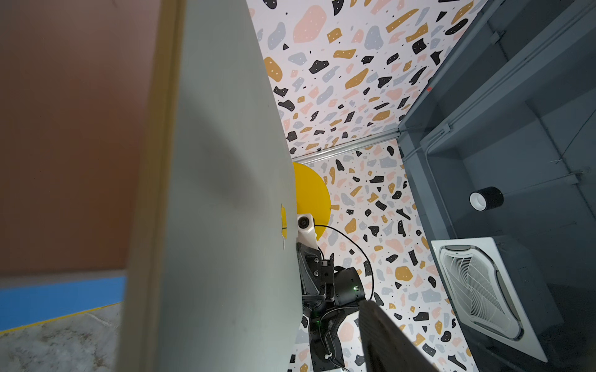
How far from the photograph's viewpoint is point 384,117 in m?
0.71

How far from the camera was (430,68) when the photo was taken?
55.1cm

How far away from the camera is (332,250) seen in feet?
2.61

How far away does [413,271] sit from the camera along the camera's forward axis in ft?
2.54

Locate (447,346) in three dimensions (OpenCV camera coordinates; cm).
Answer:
(52.4, 48.8, 71.2)

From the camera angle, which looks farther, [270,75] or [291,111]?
[291,111]

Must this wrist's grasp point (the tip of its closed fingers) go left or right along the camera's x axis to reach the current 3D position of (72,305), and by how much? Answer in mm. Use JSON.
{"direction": "left", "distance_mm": 294}

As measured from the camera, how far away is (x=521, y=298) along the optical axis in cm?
154.8

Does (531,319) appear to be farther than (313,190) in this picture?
Yes

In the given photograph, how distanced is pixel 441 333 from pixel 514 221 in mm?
2093

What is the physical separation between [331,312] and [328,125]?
1.603ft

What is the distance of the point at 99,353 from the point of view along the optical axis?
0.42m

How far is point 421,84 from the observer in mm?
602

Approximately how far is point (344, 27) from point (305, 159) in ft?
1.52

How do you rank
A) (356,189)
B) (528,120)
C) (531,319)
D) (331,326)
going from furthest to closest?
(528,120)
(531,319)
(356,189)
(331,326)

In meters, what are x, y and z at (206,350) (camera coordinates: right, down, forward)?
(-0.025, 0.042, 0.060)

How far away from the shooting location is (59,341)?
0.36 meters

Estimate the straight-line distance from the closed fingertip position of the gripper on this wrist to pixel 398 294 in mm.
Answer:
821

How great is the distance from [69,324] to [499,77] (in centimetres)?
272.3

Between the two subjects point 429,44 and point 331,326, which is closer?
point 331,326

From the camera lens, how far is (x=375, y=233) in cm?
80.0

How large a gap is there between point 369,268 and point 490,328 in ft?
6.23

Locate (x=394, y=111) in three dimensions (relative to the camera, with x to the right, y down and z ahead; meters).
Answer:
(0.333, -0.256, 0.697)

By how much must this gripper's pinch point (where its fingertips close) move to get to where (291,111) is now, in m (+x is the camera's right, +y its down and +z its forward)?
(-0.007, -0.248, 0.444)

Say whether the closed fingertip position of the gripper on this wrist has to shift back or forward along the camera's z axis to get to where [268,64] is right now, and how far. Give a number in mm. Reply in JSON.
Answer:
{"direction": "forward", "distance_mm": 295}

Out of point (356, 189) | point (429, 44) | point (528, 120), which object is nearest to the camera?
point (429, 44)

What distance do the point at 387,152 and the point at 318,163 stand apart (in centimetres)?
27.8
